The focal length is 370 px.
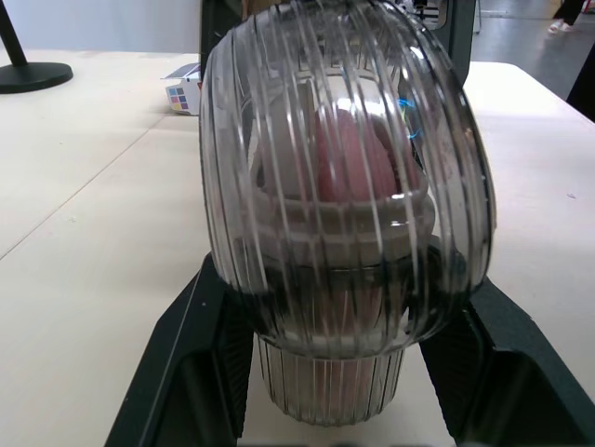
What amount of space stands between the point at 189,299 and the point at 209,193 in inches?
0.81

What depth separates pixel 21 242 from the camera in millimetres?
192

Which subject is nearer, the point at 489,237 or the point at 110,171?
the point at 489,237

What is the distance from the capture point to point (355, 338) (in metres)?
0.063

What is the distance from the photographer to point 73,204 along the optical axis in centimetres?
22.0

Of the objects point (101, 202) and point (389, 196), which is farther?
point (101, 202)

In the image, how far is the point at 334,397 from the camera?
91 mm

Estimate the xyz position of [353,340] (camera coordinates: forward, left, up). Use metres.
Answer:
(0.063, -0.009, -0.020)

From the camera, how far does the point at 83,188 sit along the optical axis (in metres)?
0.235

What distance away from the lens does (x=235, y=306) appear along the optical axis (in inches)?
2.70

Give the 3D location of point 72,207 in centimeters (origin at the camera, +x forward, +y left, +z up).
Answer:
(21.8, 13.9, 0.9)

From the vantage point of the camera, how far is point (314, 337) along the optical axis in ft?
0.207

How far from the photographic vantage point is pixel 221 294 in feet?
0.222

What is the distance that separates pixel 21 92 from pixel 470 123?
1.662ft

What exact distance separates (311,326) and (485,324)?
0.100 ft

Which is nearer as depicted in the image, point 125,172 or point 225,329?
point 225,329

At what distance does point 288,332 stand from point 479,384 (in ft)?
0.114

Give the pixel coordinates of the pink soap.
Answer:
(346,154)
